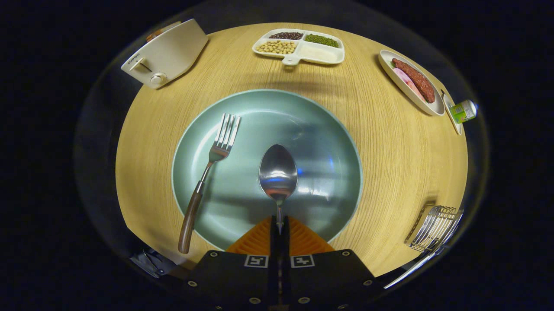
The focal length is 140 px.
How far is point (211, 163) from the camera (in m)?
0.154
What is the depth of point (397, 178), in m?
0.153
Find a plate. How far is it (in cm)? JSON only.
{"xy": [285, 120], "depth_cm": 15.6}
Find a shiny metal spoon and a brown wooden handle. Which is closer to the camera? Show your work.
Shiny metal spoon: at (278, 166), depth ≈ 14.5 cm
Brown wooden handle: at (187, 227), depth ≈ 11.7 cm
Compare the depths: 11.7 < 14.5
Closer to the camera: brown wooden handle
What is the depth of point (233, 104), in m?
0.146
